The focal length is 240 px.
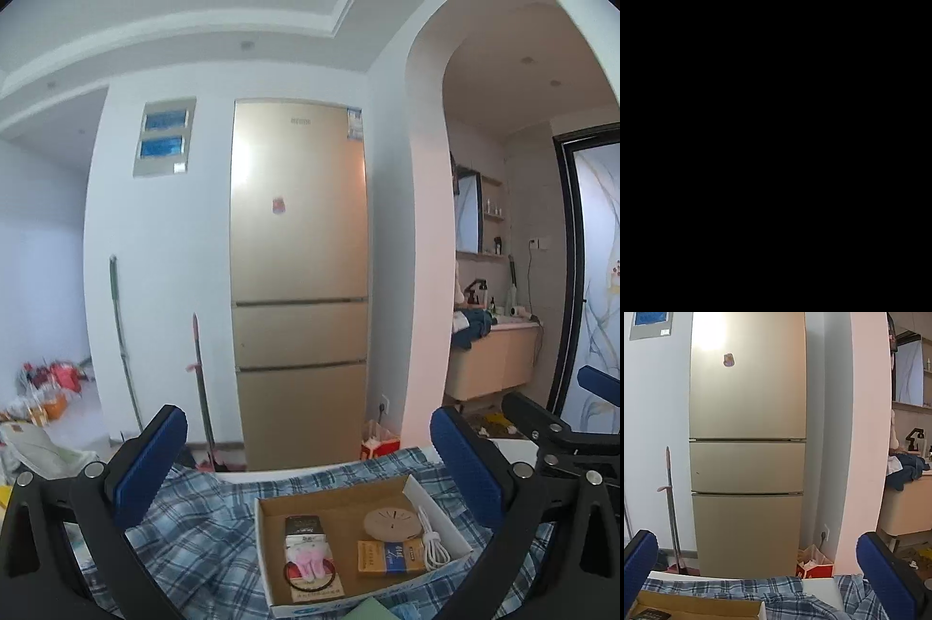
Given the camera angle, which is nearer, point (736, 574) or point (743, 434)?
point (743, 434)

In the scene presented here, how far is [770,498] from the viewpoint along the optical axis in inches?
43.19

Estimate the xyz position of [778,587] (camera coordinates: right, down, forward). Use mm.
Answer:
(4, 252, 451)

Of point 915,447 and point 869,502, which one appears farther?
point 915,447

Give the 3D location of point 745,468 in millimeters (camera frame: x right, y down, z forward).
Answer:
(-143, 10, 1059)

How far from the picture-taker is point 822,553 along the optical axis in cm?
152.5

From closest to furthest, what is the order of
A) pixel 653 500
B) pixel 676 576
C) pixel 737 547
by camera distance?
pixel 676 576
pixel 737 547
pixel 653 500

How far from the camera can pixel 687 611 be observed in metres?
0.339

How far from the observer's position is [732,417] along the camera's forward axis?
100.9 centimetres

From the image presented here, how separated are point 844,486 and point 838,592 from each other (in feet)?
2.854

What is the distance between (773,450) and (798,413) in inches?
7.82

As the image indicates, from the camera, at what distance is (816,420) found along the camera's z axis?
1.592 m

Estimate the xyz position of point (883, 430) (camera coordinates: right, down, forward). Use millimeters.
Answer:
(572, -188, 1184)

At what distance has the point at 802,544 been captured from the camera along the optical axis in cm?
175.0

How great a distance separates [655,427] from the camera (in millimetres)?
1449

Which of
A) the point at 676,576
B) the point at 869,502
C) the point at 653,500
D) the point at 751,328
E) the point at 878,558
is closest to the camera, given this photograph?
the point at 878,558

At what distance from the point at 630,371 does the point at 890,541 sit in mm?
2412

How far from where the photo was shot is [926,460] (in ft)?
5.359

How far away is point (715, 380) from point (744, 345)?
0.204 m

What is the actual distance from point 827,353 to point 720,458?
1016 mm

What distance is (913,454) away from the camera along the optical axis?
51.96 inches

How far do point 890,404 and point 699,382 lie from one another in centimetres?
97.5

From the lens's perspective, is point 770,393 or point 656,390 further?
point 656,390
